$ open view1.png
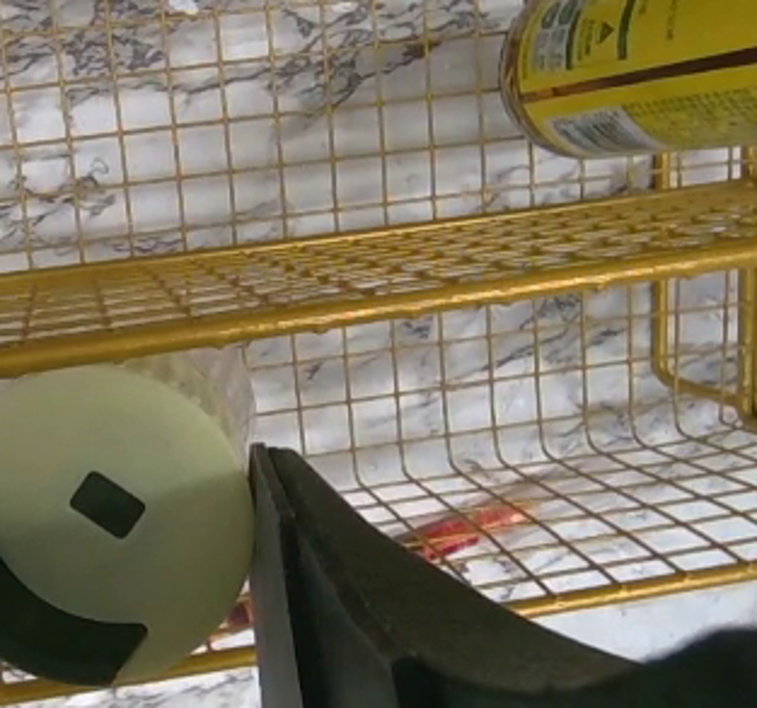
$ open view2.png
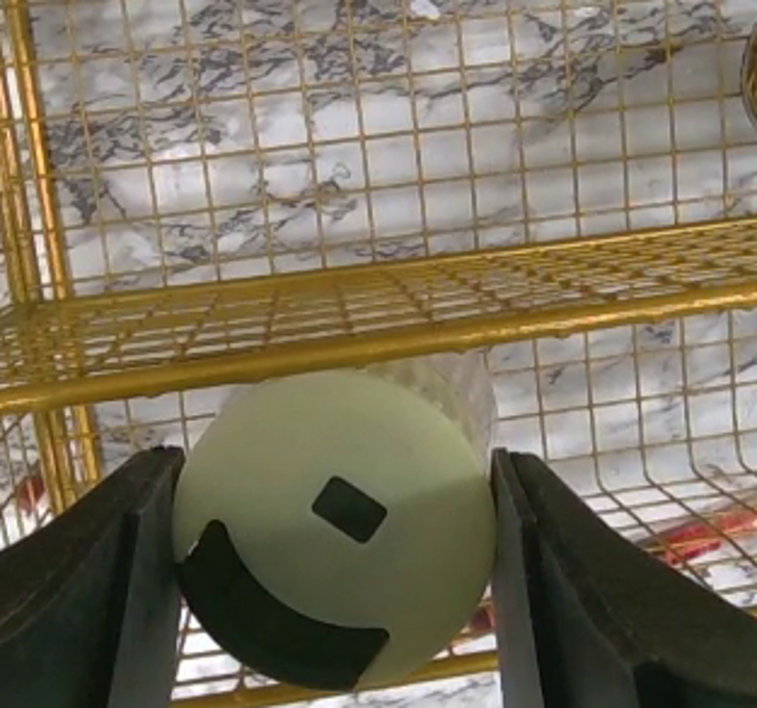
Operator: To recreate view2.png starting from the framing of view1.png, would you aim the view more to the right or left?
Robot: Left.
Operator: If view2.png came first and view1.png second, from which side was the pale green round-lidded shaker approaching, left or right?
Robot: Right.
